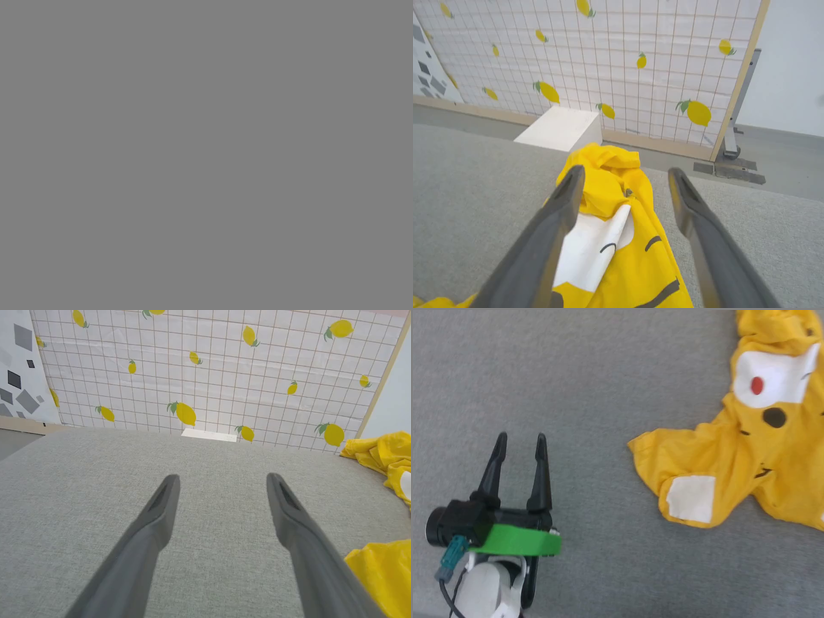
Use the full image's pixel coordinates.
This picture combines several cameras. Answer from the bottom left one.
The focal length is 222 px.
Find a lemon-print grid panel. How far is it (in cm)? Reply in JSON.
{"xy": [216, 368], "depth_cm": 77.3}
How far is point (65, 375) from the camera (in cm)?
84.6
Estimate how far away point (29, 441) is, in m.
0.963
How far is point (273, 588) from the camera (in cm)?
17.1
